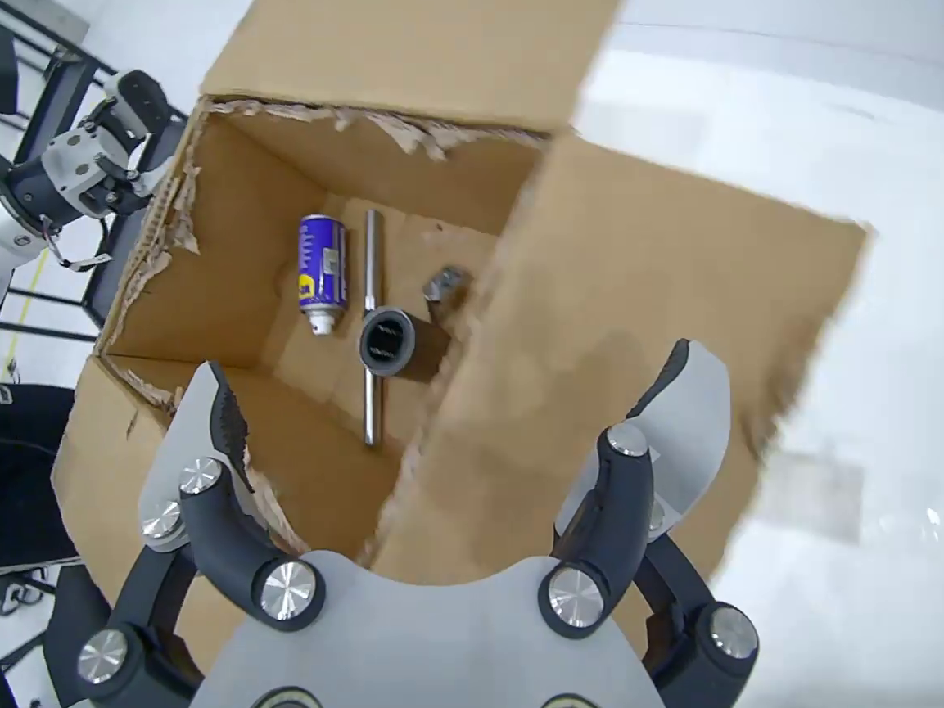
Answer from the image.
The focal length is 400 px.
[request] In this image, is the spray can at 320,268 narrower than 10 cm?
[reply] yes
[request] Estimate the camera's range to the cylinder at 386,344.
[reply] 30.9 cm
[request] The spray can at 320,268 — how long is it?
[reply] 11.6 cm
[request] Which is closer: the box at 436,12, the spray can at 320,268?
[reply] the box
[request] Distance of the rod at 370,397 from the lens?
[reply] 35.9 cm
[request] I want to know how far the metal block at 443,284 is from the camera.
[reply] 33.3 cm
